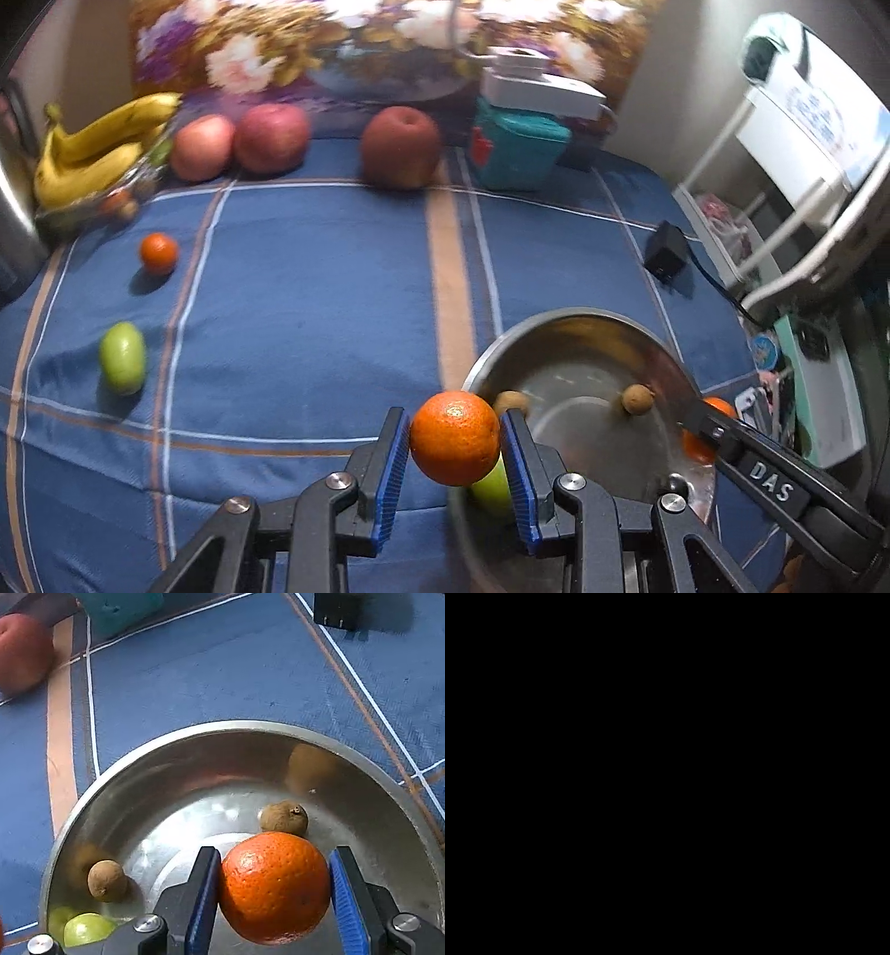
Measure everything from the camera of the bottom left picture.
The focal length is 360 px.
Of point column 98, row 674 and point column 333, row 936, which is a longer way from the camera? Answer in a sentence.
Comparing how far point column 98, row 674 and point column 333, row 936 are from the camera, the farther is point column 98, row 674.
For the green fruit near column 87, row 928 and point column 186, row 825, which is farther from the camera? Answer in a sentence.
Measured from the camera, the farther of the green fruit near column 87, row 928 and point column 186, row 825 is point column 186, row 825.
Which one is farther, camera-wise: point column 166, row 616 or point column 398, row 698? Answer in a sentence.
Of point column 166, row 616 and point column 398, row 698, the one sitting further away is point column 166, row 616.
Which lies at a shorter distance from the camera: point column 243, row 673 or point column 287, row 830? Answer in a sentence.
Between point column 243, row 673 and point column 287, row 830, the one closer to the camera is point column 287, row 830.
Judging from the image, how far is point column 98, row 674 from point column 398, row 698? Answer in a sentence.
distance from point column 98, row 674 to point column 398, row 698 is roughly 0.248 m
